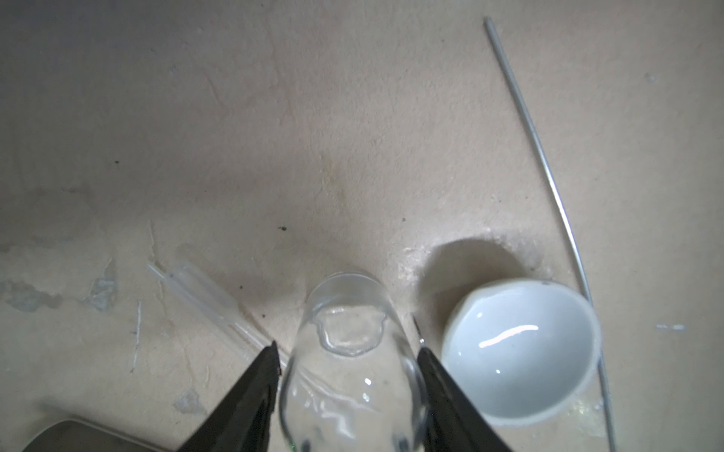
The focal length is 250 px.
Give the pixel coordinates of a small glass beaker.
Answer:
(349,352)

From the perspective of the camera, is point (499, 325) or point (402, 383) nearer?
point (402, 383)

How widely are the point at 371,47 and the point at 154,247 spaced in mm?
125

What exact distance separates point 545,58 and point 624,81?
0.035 m

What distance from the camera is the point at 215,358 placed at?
0.427 ft

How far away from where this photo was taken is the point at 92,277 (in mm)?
120

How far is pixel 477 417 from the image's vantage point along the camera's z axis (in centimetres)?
6.3

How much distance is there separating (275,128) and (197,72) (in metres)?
0.035

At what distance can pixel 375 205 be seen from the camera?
0.372ft

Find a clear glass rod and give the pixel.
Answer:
[204, 298]

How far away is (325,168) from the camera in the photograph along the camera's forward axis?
0.359ft

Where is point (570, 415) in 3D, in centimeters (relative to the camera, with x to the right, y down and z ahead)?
(12.5, 10.3, 14.2)

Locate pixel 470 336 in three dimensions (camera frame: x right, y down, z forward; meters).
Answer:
(0.052, 0.047, 0.108)

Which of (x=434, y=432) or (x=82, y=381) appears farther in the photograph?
(x=82, y=381)

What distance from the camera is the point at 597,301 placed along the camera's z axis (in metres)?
0.126

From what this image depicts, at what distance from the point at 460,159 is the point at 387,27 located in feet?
0.188

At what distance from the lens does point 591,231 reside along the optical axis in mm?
118

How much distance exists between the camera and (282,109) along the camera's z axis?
0.342 feet

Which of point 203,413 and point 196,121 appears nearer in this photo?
point 196,121
